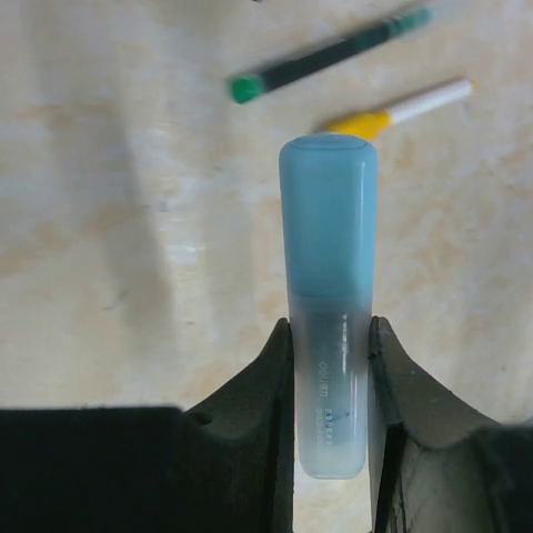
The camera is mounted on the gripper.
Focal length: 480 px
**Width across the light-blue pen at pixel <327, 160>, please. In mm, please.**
22 mm

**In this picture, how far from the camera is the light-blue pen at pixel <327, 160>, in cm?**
11 cm

